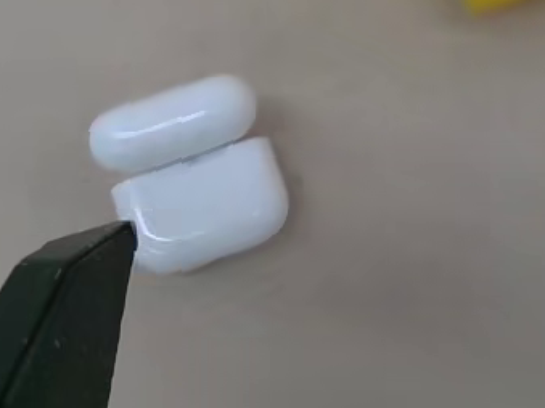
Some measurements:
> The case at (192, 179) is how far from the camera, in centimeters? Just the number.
16.9
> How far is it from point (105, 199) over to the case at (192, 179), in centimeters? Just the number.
3.2
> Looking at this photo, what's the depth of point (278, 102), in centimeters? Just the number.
19.2
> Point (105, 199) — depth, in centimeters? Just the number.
18.5
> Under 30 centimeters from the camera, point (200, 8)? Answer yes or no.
Yes
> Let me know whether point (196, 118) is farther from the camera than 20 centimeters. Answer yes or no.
No
